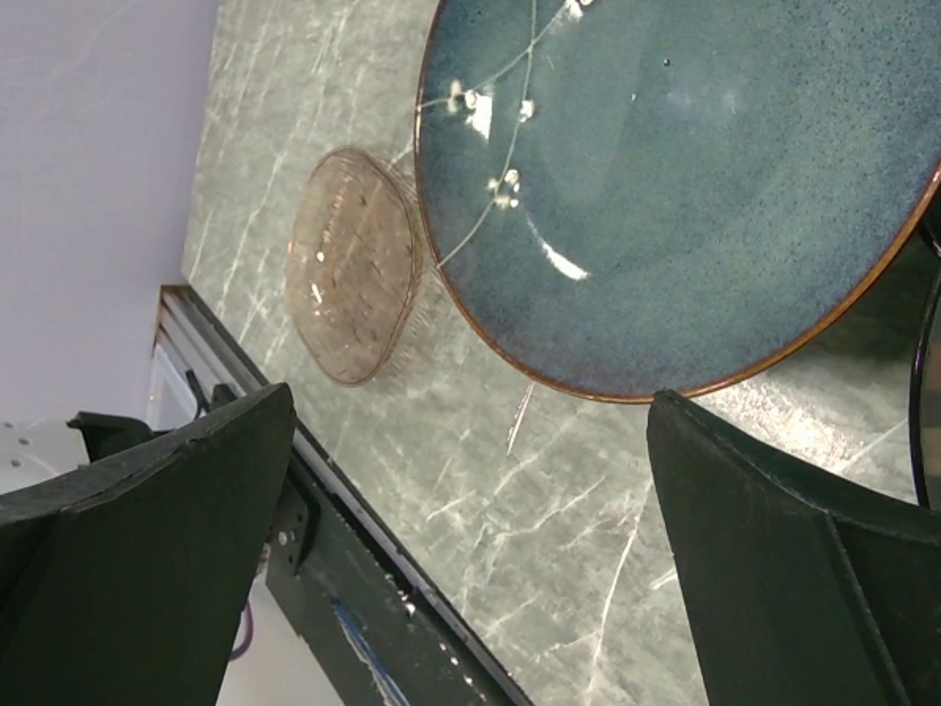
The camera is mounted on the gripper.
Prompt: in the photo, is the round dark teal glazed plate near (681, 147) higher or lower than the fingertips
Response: higher

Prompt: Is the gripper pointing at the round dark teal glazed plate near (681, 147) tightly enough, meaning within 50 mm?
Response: nope

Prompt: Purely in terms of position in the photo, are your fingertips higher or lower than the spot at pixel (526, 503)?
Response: higher

